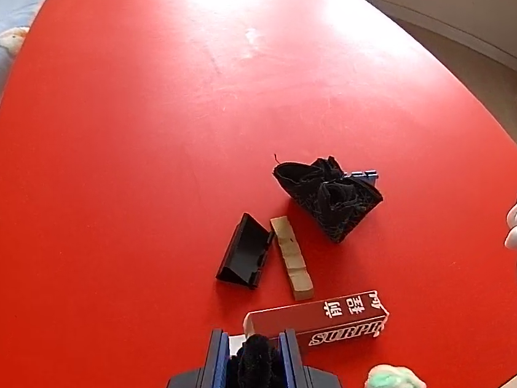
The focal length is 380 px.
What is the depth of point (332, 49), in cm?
39.3
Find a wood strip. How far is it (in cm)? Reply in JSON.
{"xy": [291, 257], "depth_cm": 23.1}
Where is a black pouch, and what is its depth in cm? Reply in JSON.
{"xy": [327, 197], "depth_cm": 21.5}
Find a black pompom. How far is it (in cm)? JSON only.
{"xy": [256, 385], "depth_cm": 10.0}
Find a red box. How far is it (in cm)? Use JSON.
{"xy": [321, 323], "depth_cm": 19.9}
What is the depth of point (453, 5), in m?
1.454
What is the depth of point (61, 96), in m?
0.308
